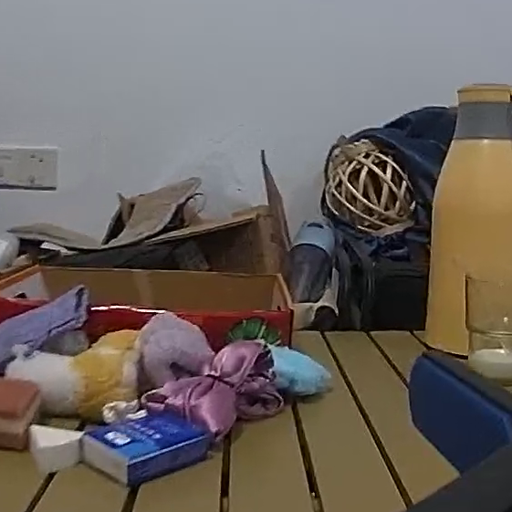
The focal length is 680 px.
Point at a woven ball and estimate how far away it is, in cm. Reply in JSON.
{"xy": [369, 189], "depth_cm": 127.1}
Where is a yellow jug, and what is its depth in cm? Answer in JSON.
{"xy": [490, 210], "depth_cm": 70.3}
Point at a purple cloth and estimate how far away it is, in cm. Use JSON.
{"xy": [236, 387], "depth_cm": 53.0}
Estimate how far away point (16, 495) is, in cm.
40.3
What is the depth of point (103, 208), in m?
1.47
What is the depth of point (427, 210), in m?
1.22
